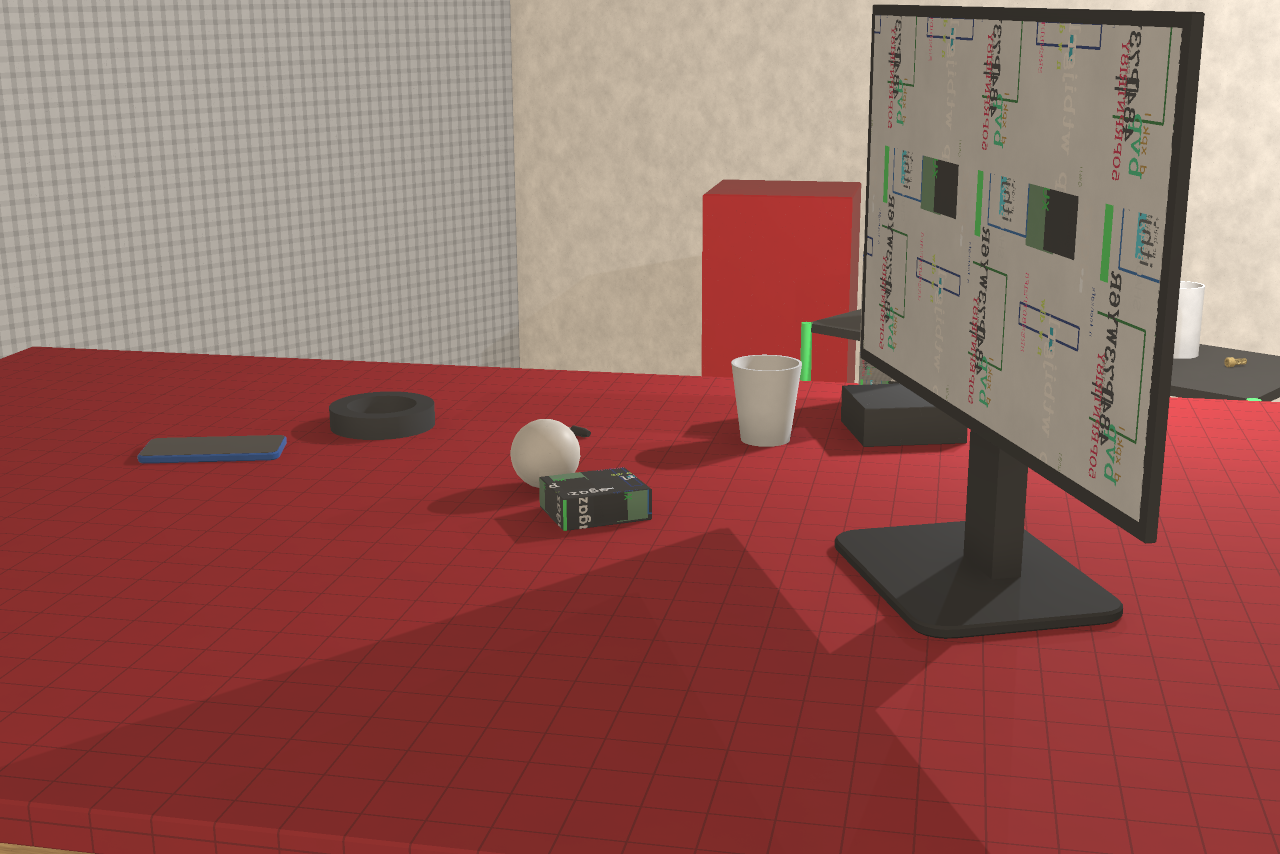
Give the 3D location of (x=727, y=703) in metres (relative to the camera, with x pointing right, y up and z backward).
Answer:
(0.059, -0.186, -1.036)

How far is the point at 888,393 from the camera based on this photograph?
166.1 centimetres

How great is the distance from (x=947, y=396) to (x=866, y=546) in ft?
0.47

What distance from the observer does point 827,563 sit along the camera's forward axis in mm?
1287

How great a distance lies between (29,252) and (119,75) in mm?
547

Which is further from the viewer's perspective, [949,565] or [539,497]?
[539,497]

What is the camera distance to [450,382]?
1887 millimetres

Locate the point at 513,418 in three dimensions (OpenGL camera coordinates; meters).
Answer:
(-0.142, 0.010, -1.727)

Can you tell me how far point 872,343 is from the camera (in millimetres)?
1426

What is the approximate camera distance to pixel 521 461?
4.776 ft

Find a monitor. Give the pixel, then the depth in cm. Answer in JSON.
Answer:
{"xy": [1025, 285], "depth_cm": 111.1}

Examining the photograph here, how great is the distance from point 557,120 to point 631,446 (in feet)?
12.19

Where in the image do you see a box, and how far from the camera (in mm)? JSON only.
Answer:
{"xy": [896, 417], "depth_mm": 1607}

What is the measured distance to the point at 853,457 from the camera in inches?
62.11

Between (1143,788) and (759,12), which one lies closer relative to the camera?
(1143,788)

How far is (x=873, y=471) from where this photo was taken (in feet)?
5.03

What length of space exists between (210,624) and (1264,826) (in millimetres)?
745

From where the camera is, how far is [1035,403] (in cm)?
110.7

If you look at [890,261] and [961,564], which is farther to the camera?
[890,261]
